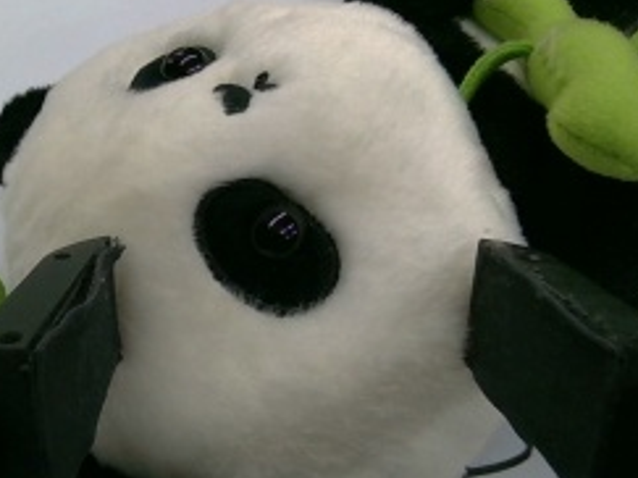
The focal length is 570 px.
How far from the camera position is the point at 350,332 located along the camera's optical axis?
0.389ft

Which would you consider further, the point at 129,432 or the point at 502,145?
the point at 502,145

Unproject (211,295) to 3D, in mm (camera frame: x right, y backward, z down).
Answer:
(-23, -118, 12)

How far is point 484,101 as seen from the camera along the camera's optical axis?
0.512 ft

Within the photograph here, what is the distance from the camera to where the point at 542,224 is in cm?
15.5

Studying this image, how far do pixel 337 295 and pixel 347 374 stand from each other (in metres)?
0.016

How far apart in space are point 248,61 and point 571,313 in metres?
0.082

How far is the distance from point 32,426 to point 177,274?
5.7cm

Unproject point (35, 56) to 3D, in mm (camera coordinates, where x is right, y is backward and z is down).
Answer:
(-136, -259, -88)

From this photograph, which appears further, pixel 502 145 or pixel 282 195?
pixel 502 145

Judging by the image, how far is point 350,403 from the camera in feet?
0.386

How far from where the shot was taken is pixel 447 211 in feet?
0.409

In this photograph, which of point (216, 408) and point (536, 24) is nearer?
point (216, 408)

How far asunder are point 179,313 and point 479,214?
67 millimetres

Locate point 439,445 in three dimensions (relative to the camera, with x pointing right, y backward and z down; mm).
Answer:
(26, -126, 45)

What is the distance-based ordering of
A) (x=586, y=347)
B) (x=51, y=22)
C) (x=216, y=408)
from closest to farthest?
(x=586, y=347) < (x=216, y=408) < (x=51, y=22)

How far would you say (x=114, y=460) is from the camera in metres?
0.122

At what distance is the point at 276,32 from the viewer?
128mm

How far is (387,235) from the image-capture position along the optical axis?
121 mm

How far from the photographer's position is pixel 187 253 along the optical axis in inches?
4.67

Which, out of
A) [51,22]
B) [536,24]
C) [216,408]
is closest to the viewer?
[216,408]

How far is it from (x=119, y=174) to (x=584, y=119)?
0.325ft

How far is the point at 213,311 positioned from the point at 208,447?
0.029 m
